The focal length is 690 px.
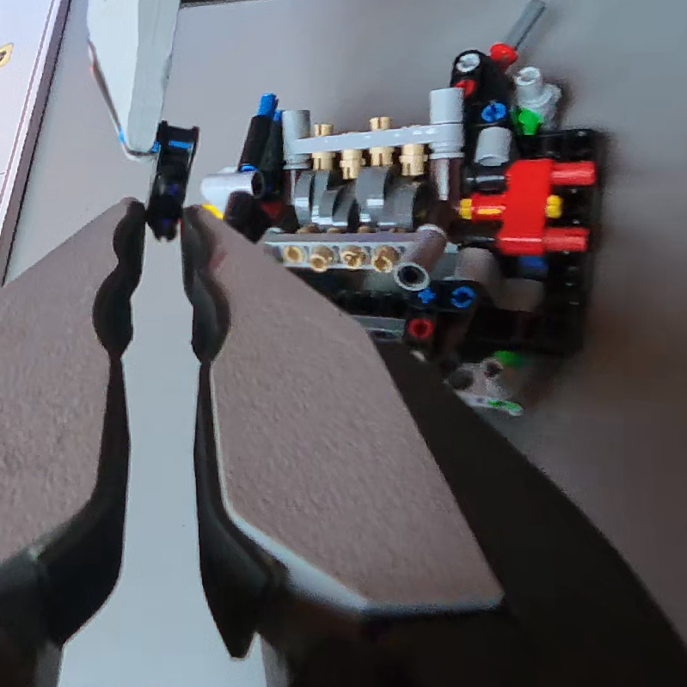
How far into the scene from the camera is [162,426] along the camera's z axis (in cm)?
20.7

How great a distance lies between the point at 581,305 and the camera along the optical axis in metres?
0.174

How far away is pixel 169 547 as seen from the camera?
19.3 cm

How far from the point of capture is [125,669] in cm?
18.5

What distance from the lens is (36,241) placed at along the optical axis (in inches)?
10.04

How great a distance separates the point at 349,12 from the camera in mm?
238

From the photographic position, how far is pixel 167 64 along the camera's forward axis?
0.123m
